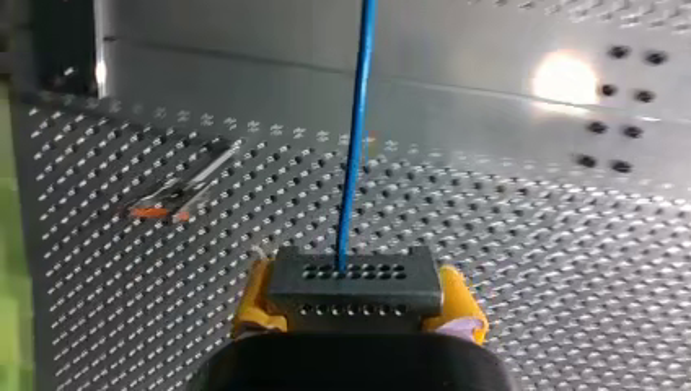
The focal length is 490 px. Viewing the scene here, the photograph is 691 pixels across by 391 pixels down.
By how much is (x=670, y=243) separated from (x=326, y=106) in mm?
330

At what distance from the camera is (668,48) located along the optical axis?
0.388 m

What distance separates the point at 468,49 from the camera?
395 mm

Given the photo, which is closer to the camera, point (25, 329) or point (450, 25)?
point (450, 25)

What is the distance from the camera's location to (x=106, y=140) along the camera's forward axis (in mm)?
433

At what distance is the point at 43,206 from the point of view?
0.457m

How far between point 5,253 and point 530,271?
19.74 inches

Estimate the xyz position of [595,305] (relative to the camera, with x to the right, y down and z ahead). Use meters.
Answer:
(0.234, 0.091, 0.466)

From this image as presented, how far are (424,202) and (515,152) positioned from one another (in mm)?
88

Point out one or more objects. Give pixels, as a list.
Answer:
- blue cable (356, 123)
- dark connector (354, 274)

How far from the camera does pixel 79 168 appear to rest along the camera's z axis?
1.455 feet

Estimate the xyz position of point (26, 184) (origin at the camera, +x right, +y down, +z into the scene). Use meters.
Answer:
(-0.293, -0.022, 0.451)

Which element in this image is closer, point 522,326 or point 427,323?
point 427,323

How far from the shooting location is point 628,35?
1.268ft

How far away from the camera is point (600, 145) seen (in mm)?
416

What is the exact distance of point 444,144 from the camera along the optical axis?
0.422 metres

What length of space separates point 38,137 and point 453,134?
1.195 feet

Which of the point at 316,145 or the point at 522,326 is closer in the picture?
the point at 316,145
